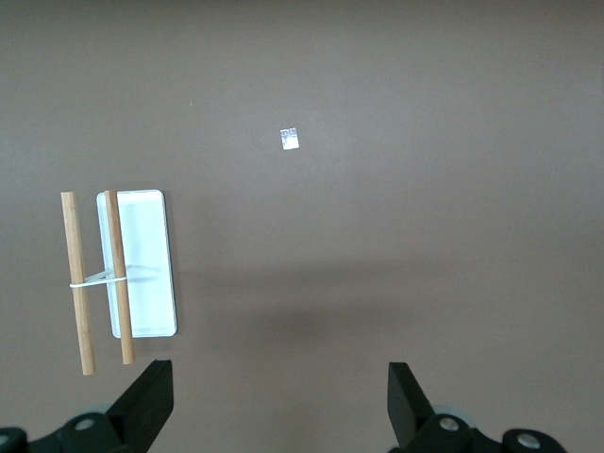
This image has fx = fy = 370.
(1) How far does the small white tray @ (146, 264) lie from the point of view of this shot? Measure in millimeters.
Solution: The depth is 594 millimeters.
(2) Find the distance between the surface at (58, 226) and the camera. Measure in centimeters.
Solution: I'd say 59.5 centimeters.
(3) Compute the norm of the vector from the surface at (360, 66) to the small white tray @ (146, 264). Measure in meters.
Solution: approx 0.461 meters
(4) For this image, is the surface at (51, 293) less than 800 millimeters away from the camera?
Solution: yes
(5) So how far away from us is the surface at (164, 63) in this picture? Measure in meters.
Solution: It's 0.562 meters away.
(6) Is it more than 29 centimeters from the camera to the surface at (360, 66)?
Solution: yes
